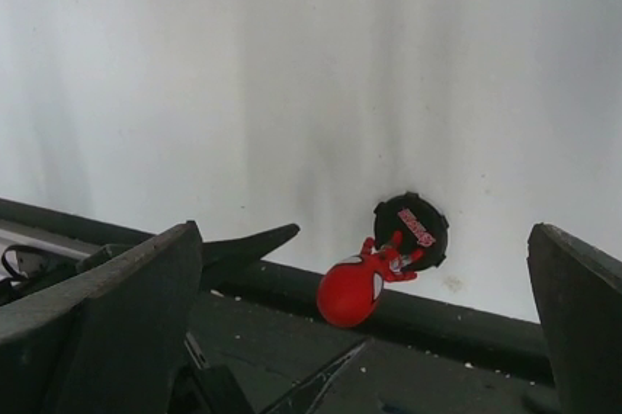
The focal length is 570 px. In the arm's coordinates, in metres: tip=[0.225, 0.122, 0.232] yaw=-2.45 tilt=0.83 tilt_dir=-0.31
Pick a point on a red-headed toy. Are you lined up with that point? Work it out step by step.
Red-headed toy: pixel (353, 283)
Going straight down, the gripper lands at: (555, 124)
Error right in the image ≈ -0.091 m
Error up in the image ≈ -0.090 m
Image right, in the arm's axes = (cos(yaw), sin(yaw)) = (cos(-2.45), sin(-2.45)) = (-0.770, -0.638)
Image up, in the arm's axes = (-sin(yaw), cos(yaw)) = (0.638, -0.770)
Move = error right × image right + error up × image up = -0.091 × (-0.770, -0.638) + (-0.090) × (0.638, -0.770) = (0.013, 0.127) m
Goal = tip + move = (0.225, 0.122) + (0.013, 0.127) = (0.238, 0.249) m
Length of the move = √(0.013² + 0.127²) = 0.128 m
Lined up (within 0.02 m)? 0.128 ≥ 0.02, so no
